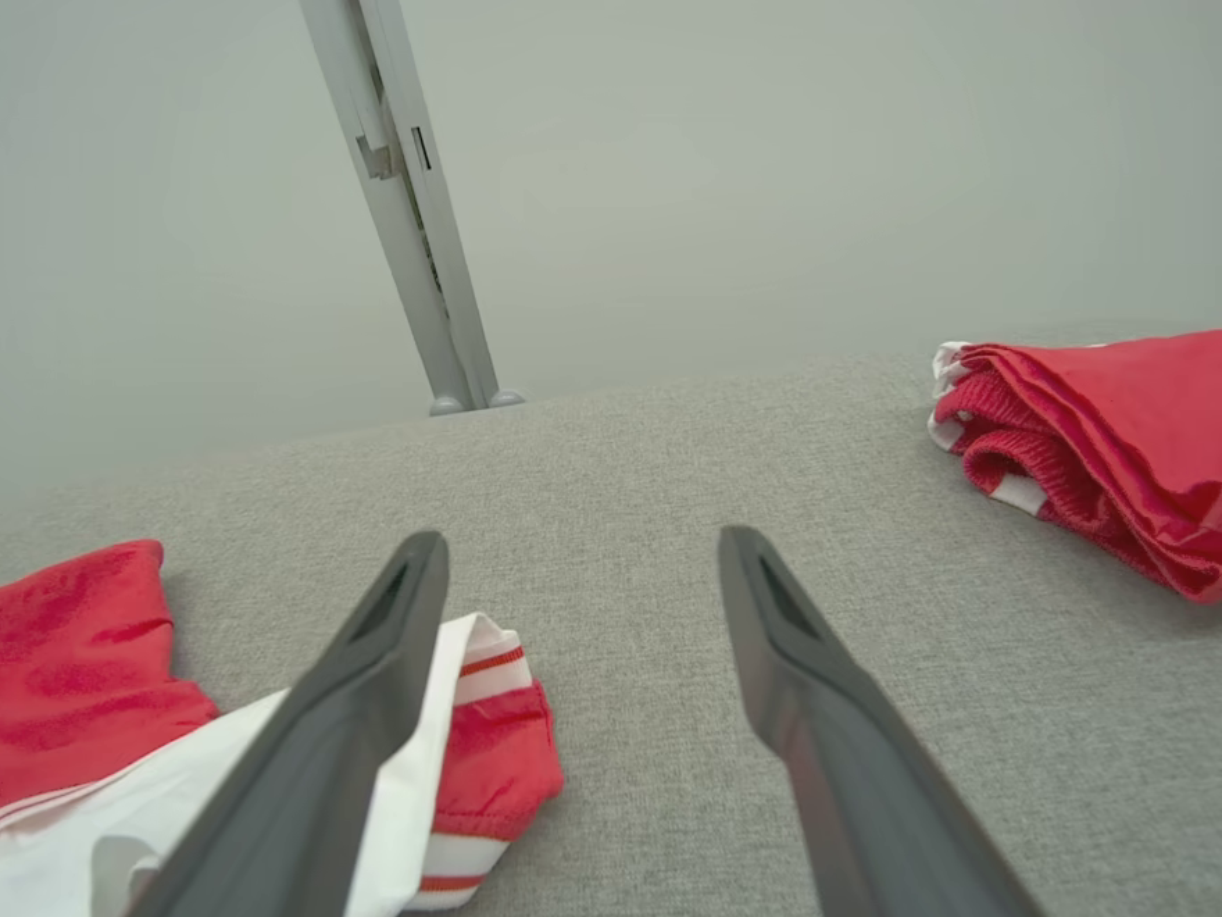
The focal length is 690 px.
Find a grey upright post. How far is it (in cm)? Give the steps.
Position in the image: (406, 206)
Edges: (371, 211), (446, 188)
Span in the image = √((446 − 371)² + (211 − 188)²) = 78 px
Physical span ≈ 7.6 cm
Distance = focal length × physical span ÷ span in the image = 690 × 7.6 ÷ 78 = 67.2 cm
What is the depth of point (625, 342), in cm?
69.6
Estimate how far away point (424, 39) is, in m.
0.554
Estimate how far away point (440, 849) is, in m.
0.166
